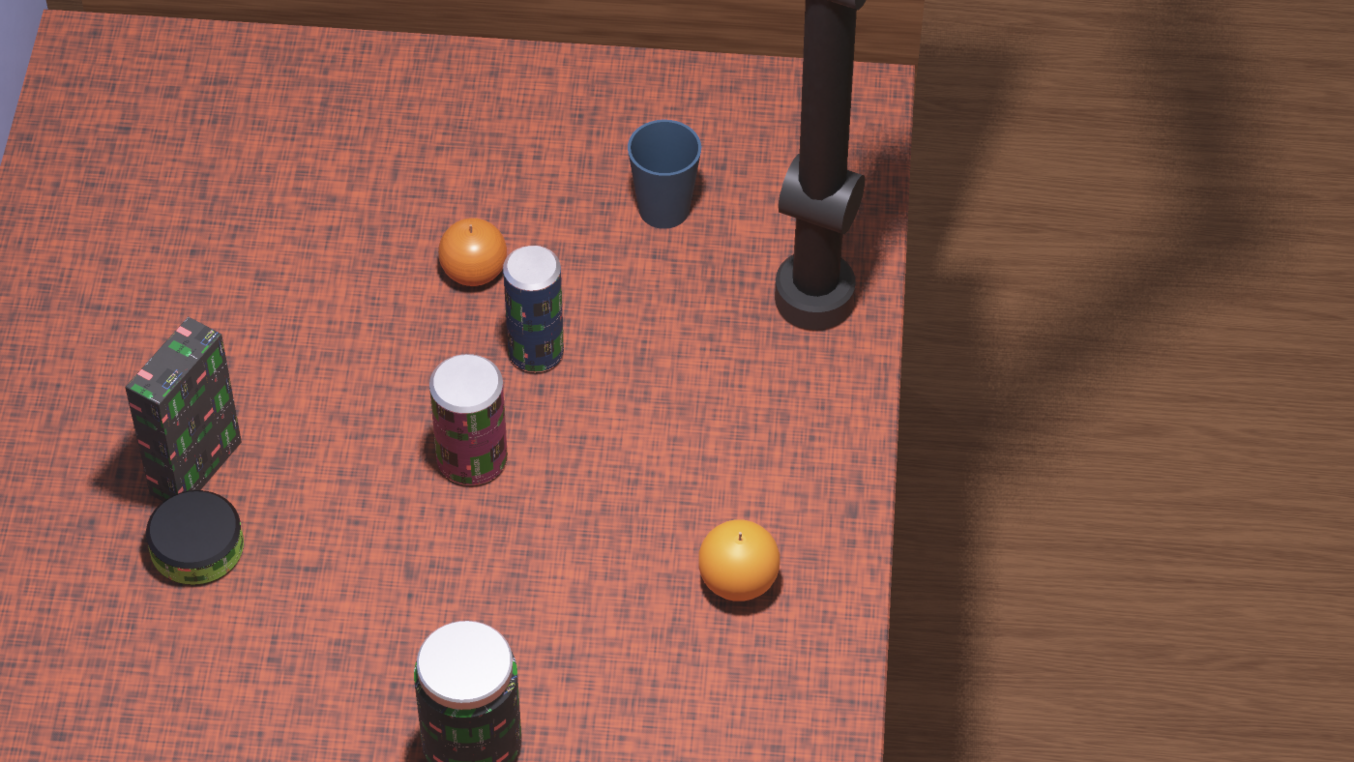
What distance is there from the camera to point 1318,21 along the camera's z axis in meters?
4.26

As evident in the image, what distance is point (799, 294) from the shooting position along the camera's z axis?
2.93 metres

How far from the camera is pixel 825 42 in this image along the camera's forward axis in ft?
8.64

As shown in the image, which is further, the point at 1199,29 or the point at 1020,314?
the point at 1199,29

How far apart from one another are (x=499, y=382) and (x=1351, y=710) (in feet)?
4.36

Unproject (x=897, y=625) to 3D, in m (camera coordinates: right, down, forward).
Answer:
(0.264, 0.292, 3.673)

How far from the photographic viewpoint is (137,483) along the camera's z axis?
284.1cm

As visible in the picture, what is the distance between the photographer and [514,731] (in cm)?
262.5

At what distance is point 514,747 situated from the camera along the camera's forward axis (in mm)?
2645

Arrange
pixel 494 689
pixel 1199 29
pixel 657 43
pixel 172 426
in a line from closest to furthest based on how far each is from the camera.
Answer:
pixel 494 689
pixel 172 426
pixel 657 43
pixel 1199 29

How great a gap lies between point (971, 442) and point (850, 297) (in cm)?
93.0

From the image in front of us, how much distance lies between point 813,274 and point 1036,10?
147.3 centimetres

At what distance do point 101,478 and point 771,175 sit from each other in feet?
2.39

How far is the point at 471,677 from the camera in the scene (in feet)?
8.39

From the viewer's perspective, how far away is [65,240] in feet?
9.88

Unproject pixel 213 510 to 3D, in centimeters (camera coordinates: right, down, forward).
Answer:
(-41.9, 11.7, 278.1)

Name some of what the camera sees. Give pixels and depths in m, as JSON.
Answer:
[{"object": "can", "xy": [534, 308], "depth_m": 2.836}, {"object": "cup", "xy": [663, 170], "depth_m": 3.031}]

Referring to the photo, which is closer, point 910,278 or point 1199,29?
point 910,278
